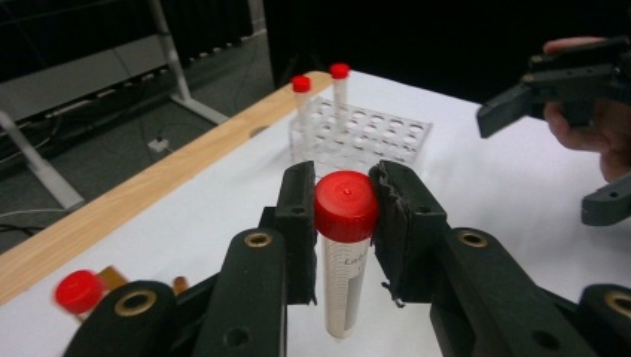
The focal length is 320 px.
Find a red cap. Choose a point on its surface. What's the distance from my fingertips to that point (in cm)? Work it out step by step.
Where the fingertips would meet: pixel (343, 200), depth ~ 11.4 cm
Red cap: pixel (347, 207), depth ~ 8.2 cm
Ahead = object depth - fingertip depth = 8.2 - 11.4 = -3.2 cm
Right of the fingertips ~ -0.2 cm
Down from the fingertips ~ 0.0 cm
Straight-line distance = sqrt(ahead**2 + right**2 + down**2) = sqrt((-3.2)**2 + (-0.2)**2 + 0.0**2) = 3.2 cm
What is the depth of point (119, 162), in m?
1.466
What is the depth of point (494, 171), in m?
0.421
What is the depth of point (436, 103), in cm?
55.5
